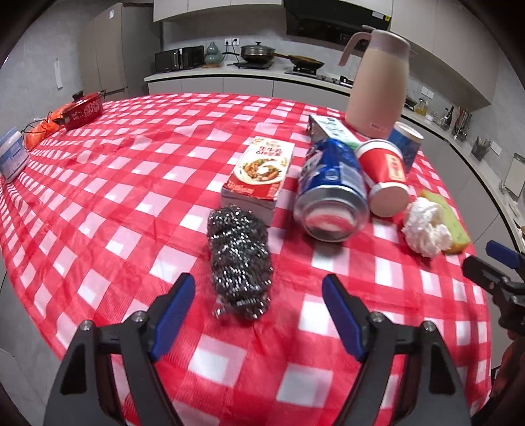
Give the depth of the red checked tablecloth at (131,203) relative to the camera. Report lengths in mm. 199 mm
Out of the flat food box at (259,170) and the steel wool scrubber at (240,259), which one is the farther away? the flat food box
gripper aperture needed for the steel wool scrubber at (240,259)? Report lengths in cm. 4.0 cm
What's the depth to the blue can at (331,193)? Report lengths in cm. 13.9 cm
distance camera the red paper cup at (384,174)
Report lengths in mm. 182 mm
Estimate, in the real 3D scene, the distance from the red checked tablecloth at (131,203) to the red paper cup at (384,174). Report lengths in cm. 28.5 cm
